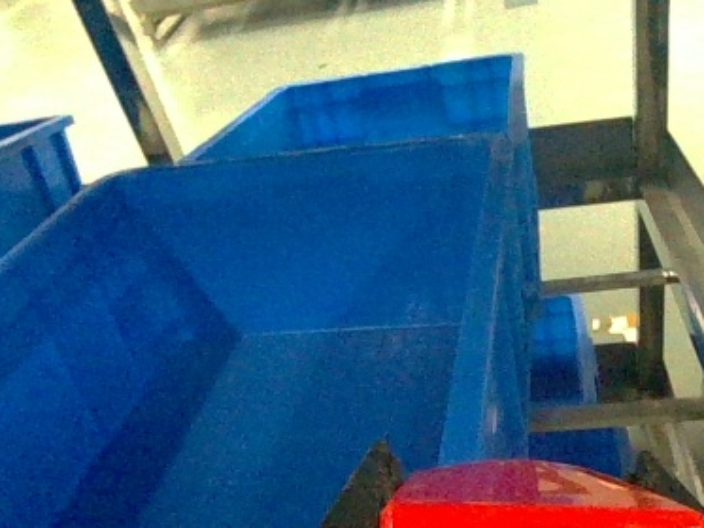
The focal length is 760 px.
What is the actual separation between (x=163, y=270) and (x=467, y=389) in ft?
1.31

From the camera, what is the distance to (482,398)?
30.0cm

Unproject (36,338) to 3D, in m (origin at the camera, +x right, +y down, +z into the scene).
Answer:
(-0.207, 0.050, 0.527)

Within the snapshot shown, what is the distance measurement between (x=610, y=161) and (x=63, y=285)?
0.69 metres

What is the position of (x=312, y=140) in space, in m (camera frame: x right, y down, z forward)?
(-0.052, -0.166, 1.047)

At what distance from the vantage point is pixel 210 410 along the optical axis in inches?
23.68

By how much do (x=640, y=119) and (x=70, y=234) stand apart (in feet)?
2.20

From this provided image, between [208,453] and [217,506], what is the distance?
0.178 ft

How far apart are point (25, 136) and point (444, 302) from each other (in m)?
0.68

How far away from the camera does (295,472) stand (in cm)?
52.6

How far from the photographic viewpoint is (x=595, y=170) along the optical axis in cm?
97.0

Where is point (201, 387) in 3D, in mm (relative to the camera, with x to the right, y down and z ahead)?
(-121, 101, 628)

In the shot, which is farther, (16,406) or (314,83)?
(314,83)

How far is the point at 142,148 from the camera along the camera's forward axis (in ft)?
3.54

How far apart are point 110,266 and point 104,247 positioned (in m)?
0.01

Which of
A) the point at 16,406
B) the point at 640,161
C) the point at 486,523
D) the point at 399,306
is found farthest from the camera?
the point at 640,161

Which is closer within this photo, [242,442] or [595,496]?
[595,496]

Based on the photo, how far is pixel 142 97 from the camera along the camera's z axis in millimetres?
1037

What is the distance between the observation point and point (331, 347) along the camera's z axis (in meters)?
0.64

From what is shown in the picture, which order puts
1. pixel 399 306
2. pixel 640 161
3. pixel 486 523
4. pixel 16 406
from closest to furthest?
pixel 486 523, pixel 16 406, pixel 399 306, pixel 640 161

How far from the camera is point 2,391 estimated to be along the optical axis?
494 millimetres

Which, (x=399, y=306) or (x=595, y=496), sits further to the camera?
(x=399, y=306)

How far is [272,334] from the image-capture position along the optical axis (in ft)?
2.20
